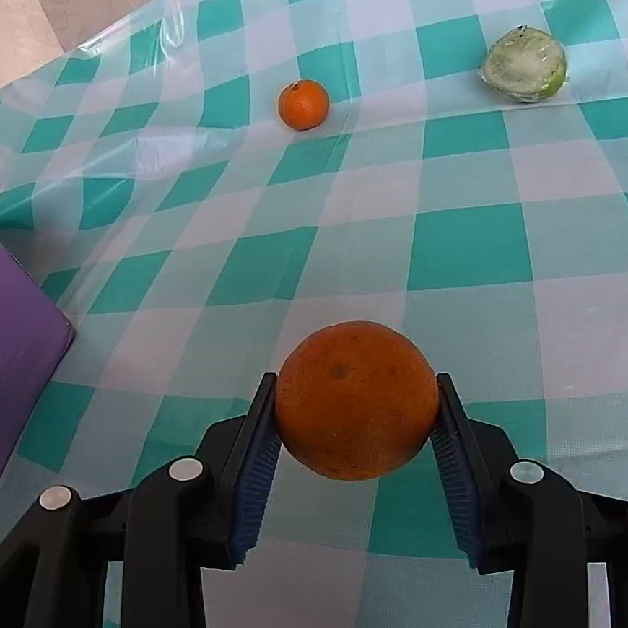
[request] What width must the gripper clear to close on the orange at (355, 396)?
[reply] 0.04 metres
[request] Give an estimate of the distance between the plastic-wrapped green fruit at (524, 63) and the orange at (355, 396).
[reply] 0.28 metres
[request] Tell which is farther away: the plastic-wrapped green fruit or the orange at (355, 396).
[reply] the plastic-wrapped green fruit
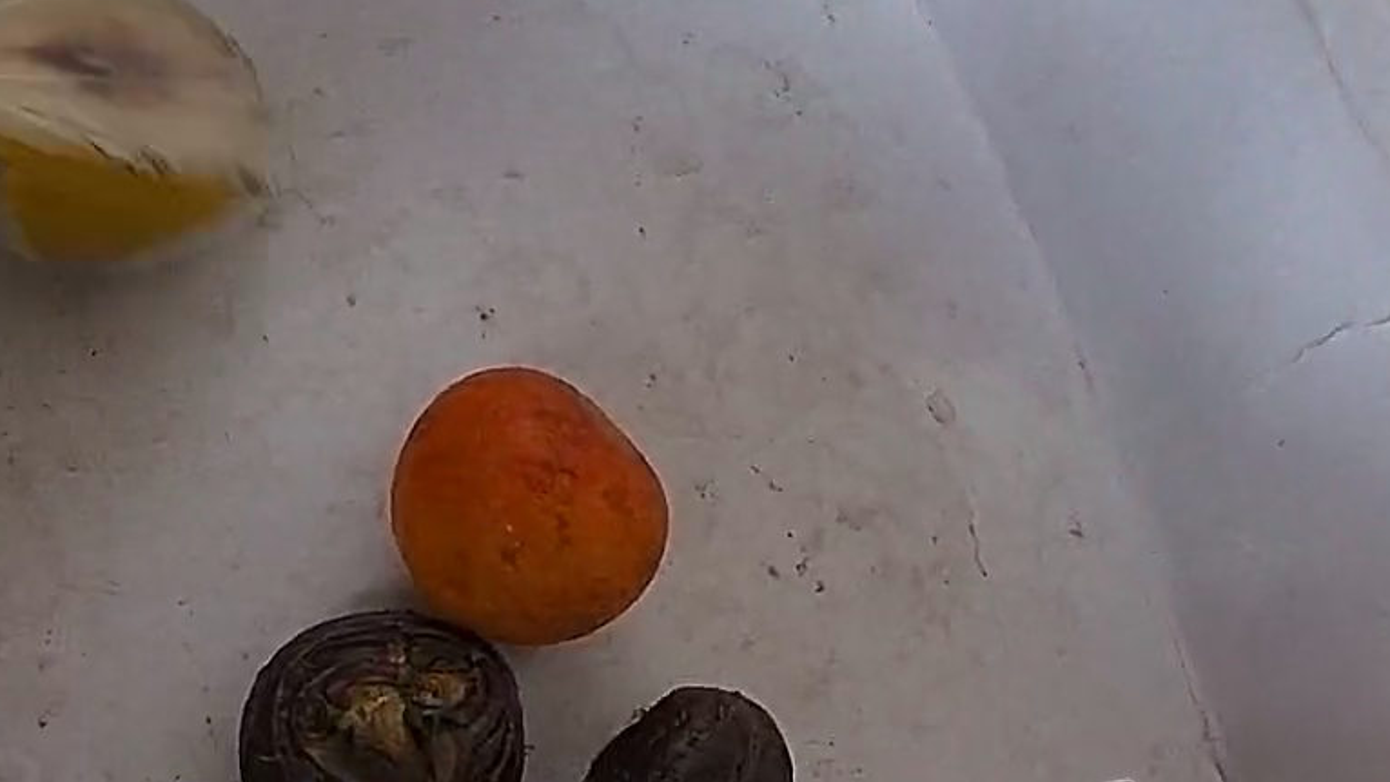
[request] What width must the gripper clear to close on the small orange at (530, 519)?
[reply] 0.04 metres
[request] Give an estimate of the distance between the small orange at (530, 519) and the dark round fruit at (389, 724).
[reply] 0.03 metres
